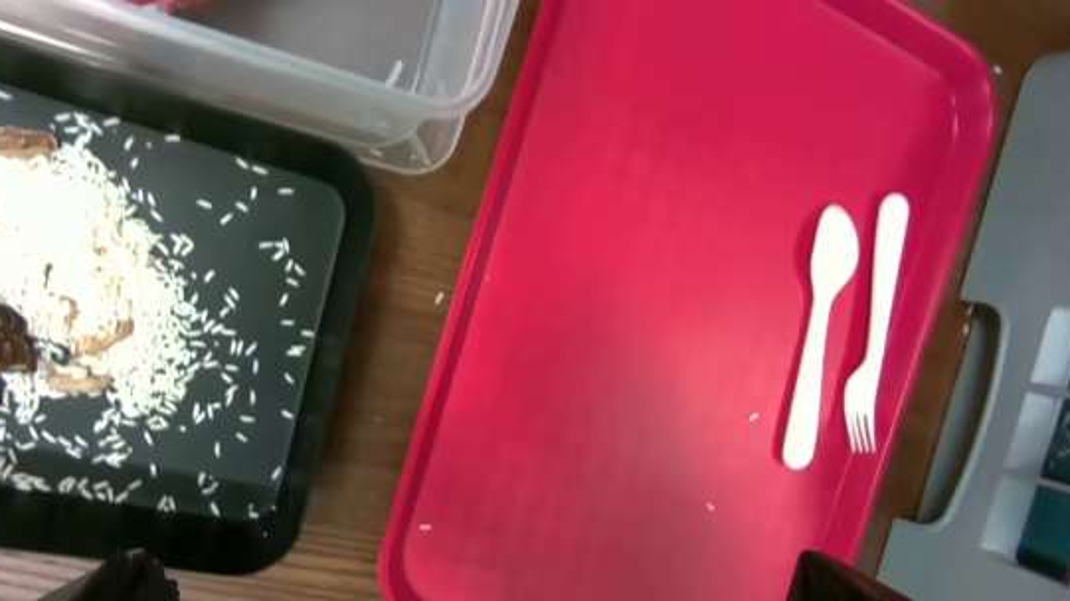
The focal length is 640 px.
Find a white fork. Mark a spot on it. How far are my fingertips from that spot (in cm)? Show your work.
Where the fingertips would meet: pixel (475, 584), depth ≈ 9.5 cm
White fork: pixel (896, 210), depth ≈ 38.5 cm
Forward = object depth - fingertip depth = 38.5 - 9.5 = 29.0 cm
Right of the fingertips ≈ 25.2 cm
Down from the fingertips ≈ -12.3 cm
Distance = √(forward² + right² + down²) = √(29.0² + 25.2² + (-12.3)²) = 40.3 cm
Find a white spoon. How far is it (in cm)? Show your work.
Position in the image: (833, 259)
Edge pixels: (793, 467), (844, 211)
Apparent size = √((844 - 793)² + (467 - 211)²) = 261 px
Physical size ≈ 15.6 cm
Distance = focal length × physical size / apparent size = 640 × 15.6 / 261 = 38.3 cm
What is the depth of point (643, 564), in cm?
37.4
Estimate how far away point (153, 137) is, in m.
0.272
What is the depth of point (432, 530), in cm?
33.3
